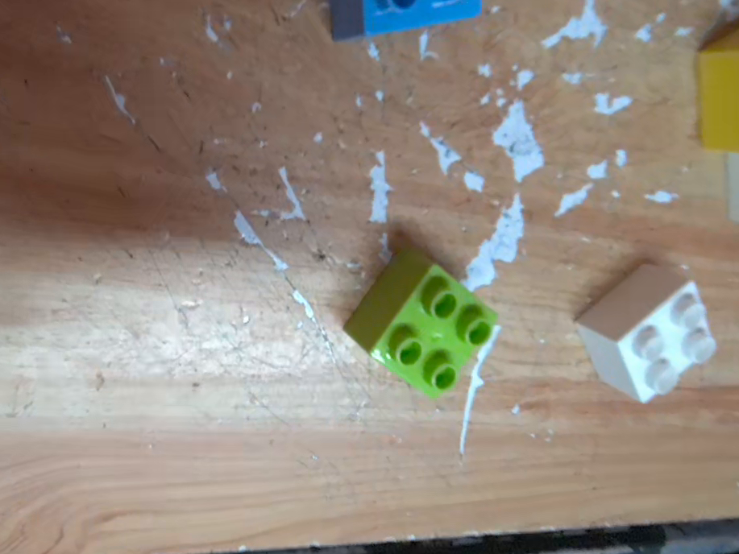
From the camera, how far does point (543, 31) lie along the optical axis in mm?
185

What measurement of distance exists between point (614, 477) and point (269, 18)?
0.757 ft

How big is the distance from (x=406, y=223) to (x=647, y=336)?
0.093 meters

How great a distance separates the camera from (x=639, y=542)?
0.299 meters

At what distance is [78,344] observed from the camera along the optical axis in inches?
5.57

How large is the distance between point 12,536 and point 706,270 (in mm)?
271

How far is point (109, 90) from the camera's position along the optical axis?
13.0 centimetres

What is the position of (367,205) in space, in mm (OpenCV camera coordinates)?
(-2, -20, 174)

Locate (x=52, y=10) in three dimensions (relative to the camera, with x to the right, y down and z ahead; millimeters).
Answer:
(-75, -60, 120)

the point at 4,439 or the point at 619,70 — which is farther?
the point at 619,70

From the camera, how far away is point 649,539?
0.302 metres

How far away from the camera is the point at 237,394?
0.171 metres

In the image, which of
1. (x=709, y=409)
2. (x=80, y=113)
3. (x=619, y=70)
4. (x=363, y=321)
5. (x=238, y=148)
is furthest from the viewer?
(x=709, y=409)

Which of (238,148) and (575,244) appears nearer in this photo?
(238,148)

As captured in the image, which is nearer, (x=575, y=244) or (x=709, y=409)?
(x=575, y=244)

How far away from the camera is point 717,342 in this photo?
268mm

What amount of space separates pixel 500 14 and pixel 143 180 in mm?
111

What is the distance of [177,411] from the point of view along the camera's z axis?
162mm

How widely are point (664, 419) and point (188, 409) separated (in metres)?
0.208

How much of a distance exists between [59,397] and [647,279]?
0.679 ft

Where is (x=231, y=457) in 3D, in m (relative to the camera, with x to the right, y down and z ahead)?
(-0.047, 0.058, 0.176)

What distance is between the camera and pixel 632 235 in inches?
8.97

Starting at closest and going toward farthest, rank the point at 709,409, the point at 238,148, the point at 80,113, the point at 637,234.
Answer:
the point at 80,113, the point at 238,148, the point at 637,234, the point at 709,409
